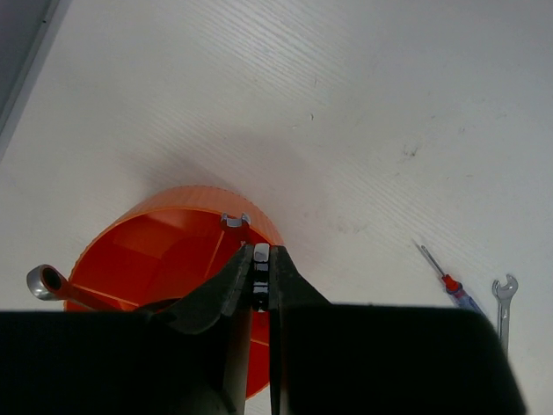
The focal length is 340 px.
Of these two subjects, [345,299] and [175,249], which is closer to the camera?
[175,249]

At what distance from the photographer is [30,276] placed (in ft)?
0.579

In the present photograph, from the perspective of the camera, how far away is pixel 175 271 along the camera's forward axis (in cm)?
27.0

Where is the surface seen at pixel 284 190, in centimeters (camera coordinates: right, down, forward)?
(0.7, -1.5, 29.7)

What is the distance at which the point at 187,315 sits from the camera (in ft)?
0.249

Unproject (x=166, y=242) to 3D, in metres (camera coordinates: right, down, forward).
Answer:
(-0.090, 0.029, 0.281)

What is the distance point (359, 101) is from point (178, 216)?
17.7 cm

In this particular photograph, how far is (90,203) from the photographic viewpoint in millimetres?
283

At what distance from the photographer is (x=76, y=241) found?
290 mm

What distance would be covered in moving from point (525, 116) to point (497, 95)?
0.035 meters

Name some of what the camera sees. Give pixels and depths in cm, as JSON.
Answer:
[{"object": "thin silver wrench", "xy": [260, 265], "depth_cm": 12.8}, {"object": "tub", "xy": [185, 192], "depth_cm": 23.8}]

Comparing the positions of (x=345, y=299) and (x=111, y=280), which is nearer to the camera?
(x=111, y=280)

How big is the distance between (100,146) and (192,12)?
4.92 inches

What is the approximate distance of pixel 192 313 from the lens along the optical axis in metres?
0.077

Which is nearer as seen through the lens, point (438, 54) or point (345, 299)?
point (438, 54)

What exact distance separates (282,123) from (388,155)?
96 mm

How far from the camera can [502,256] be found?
13.20 inches

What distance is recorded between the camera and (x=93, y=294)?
0.213 metres
